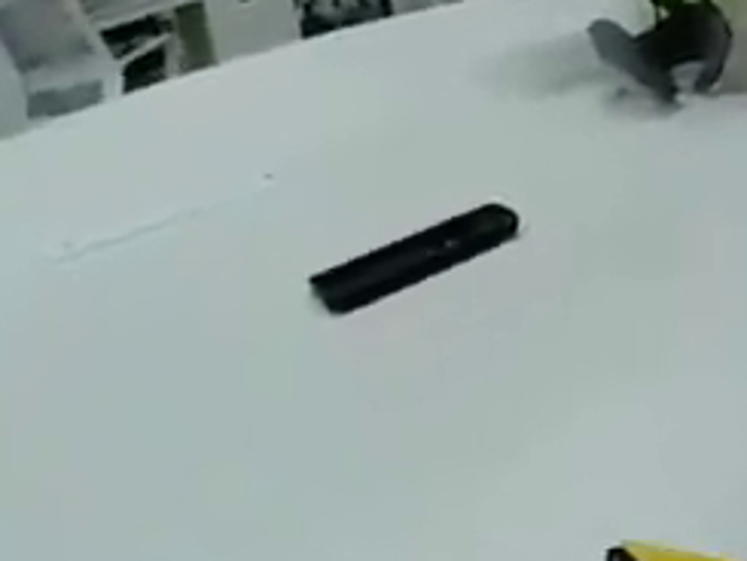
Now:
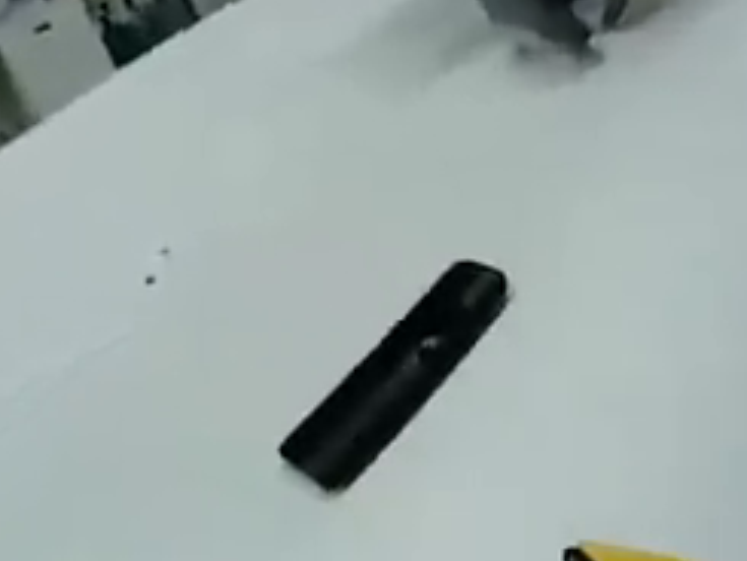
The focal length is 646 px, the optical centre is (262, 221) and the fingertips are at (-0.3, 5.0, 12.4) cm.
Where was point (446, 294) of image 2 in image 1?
[470, 220]
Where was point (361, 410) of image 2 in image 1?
[375, 271]
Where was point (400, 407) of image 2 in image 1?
[406, 276]
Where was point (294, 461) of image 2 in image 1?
[315, 289]
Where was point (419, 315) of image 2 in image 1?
[444, 227]
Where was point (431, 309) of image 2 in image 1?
[455, 226]
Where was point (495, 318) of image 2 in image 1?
[501, 244]
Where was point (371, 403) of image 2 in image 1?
[384, 268]
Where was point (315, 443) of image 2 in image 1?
[334, 282]
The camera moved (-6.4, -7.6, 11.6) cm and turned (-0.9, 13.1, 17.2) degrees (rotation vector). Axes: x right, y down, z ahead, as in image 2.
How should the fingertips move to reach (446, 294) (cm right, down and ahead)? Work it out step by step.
Same point in image 1: (470, 220)
Lens distortion: small
With the camera's turn undone = (470, 220) rotated by (0.9, -13.1, -17.2) degrees = (307, 173)
Shift in x = 307 - 446 = -139 px
Pixels from centre = 307 - 262 = 45 px
Depth = (focal length · move right - pixels from centre · move ahead) / shift = (646 · (-6.4) - 45 · 11.6) / (-139) = (-4134.4 - 522) / (-139) = -4656.4 / (-139) = 33.5 cm
Right of the camera ≈ 9.9 cm
Down from the camera ≈ 3.9 cm
Offset = (right, down, depth) - fingertips = (9.9, 3.9, 33.5) - (-0.3, 5.0, 12.4) = (10.2, -1.1, 21.1) cm
If I closed now, would that point be between the fingertips? no
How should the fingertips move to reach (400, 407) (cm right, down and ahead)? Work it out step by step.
Same point in image 1: (406, 276)
Lens distortion: small
With the camera's turn undone = (406, 276) rotated by (0.9, -13.1, -17.2) degrees = (266, 242)
Shift in y = 242 - 407 = -165 px
Pixels from centre = 242 - 221 = 21 px
Depth = (focal length · move down - pixels from centre · move ahead) / shift = (646 · (-7.6) - 21 · 11.6) / (-165) = (-4909.6 - 243.6) / (-165) = -5153.2 / (-165) = 31.2 cm
Right of the camera ≈ 7.0 cm
Down from the camera ≈ 9.3 cm
Offset = (right, down, depth) - fingertips = (7.0, 9.3, 31.2) - (-0.3, 5.0, 12.4) = (7.3, 4.3, 18.8) cm
If I closed now, would that point be between the fingertips? no
